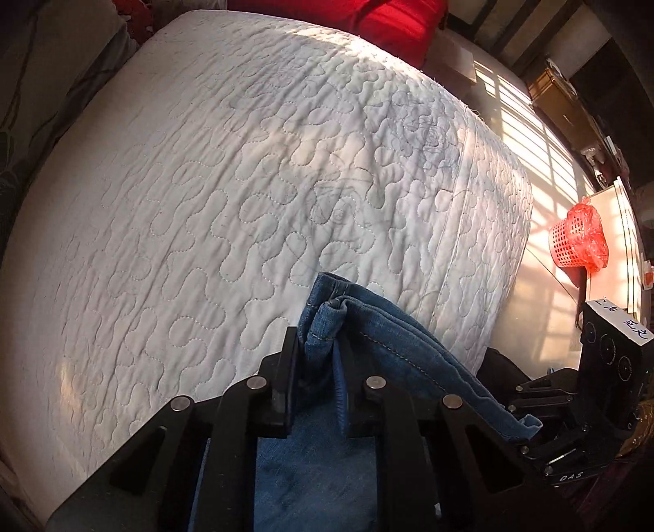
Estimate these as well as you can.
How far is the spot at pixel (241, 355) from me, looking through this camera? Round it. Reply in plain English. The camera is separated from the spot at pixel (241, 355) by 0.21 m.
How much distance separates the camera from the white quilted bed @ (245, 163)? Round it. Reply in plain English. The white quilted bed @ (245, 163) lies at roughly 0.23 m from the camera.
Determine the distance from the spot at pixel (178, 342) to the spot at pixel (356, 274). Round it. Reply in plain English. The spot at pixel (356, 274) lies at a distance from the spot at pixel (178, 342) of about 0.18 m.
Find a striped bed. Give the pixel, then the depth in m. This image doesn't seem to have a striped bed in it.
